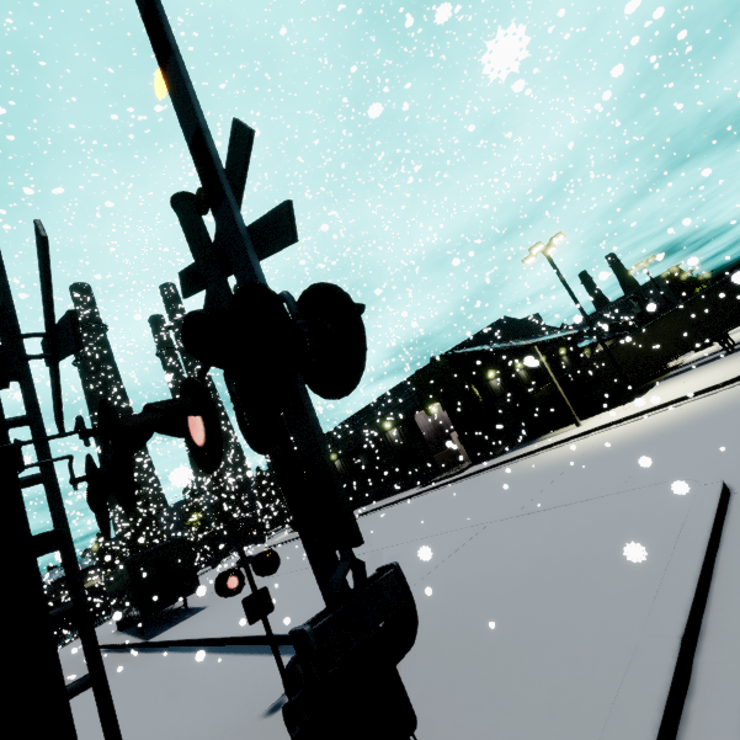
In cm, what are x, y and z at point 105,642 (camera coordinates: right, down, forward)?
(-1649, 1698, 2411)

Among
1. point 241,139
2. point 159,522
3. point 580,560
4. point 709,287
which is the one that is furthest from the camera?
point 159,522

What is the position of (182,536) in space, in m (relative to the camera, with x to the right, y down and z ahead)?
(-9.48, 8.44, 19.72)

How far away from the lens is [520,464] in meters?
20.4

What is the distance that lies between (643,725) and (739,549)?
327cm

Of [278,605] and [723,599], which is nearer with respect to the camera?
[723,599]

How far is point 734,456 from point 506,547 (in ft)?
16.8

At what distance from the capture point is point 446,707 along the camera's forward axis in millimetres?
4131

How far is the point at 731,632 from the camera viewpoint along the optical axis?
3696mm

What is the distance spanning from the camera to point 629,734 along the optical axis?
290 cm

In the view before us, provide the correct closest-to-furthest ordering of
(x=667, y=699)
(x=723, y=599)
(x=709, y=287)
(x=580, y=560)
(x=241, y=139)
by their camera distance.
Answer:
(x=241, y=139) → (x=667, y=699) → (x=723, y=599) → (x=580, y=560) → (x=709, y=287)

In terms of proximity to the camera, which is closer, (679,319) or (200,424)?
(200,424)

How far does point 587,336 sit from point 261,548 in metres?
58.1

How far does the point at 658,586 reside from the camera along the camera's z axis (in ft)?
15.0

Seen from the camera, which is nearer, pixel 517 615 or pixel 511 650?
pixel 511 650

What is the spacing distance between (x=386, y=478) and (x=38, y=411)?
32.9m

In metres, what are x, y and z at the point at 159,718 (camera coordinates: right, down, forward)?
(-4.46, 7.38, 8.18)

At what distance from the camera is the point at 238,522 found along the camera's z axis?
6853 cm

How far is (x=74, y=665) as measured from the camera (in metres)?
22.5

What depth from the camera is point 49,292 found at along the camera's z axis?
2.62 m

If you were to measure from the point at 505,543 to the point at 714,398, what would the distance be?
1218 centimetres

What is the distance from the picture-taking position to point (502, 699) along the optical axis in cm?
385

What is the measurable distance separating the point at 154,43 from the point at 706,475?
974 centimetres
